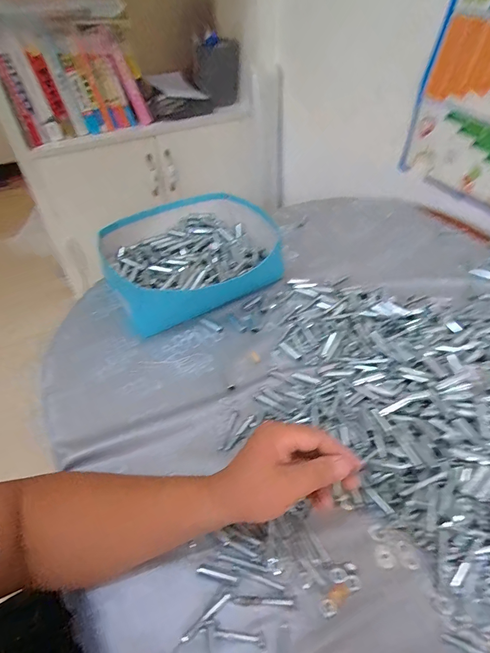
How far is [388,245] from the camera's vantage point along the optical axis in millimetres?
731

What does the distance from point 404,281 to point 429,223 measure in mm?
224

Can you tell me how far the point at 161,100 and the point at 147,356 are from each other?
971 mm

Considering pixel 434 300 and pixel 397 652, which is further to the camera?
pixel 434 300

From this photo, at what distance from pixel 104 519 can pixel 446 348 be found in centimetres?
48.3

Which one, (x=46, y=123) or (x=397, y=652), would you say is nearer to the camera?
(x=397, y=652)

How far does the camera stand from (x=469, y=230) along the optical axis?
77.4 centimetres

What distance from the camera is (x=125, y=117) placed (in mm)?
1188

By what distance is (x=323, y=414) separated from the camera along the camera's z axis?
464 mm

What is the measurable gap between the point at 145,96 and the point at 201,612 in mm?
1318

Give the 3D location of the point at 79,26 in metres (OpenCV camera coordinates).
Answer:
(-0.407, -0.737, 0.891)

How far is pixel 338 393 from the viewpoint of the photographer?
48.6 centimetres

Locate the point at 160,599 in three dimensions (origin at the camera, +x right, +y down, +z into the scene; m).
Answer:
(-0.079, 0.258, 0.342)

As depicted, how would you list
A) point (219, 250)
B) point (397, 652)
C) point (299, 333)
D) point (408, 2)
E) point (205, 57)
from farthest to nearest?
point (205, 57), point (408, 2), point (219, 250), point (299, 333), point (397, 652)

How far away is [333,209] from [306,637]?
0.77m

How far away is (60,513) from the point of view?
0.34 m

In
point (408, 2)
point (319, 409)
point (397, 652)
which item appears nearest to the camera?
point (397, 652)

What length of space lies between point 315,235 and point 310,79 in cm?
71.4

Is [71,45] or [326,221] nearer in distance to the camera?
[326,221]

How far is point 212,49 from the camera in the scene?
118.4 cm

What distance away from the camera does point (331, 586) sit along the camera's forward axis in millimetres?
347

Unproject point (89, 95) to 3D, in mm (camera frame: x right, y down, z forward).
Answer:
(-445, -658, 1034)

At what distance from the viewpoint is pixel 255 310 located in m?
0.61
